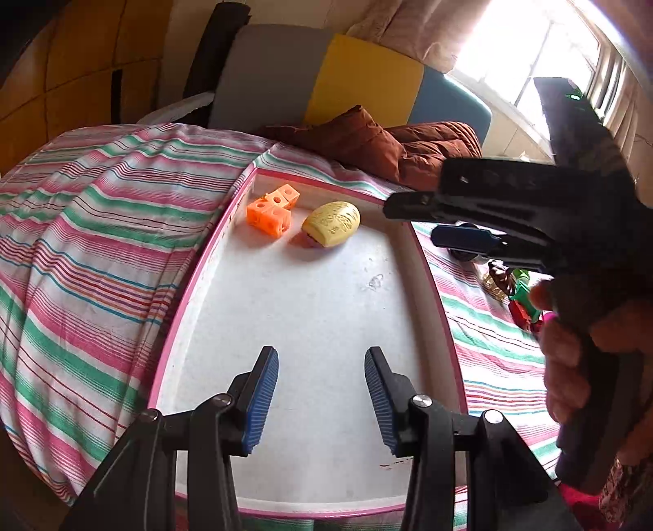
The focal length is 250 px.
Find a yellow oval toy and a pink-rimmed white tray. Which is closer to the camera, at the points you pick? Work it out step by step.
Yellow oval toy: at (334, 221), depth ≈ 22.9 cm
Pink-rimmed white tray: at (320, 306), depth ≈ 19.5 cm
Comparison: 19.5 < 22.9
Closer: pink-rimmed white tray
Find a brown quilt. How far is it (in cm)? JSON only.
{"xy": [407, 155], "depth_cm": 42.8}
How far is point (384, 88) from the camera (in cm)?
69.2
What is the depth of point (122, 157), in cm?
26.0
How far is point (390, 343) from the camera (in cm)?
19.1
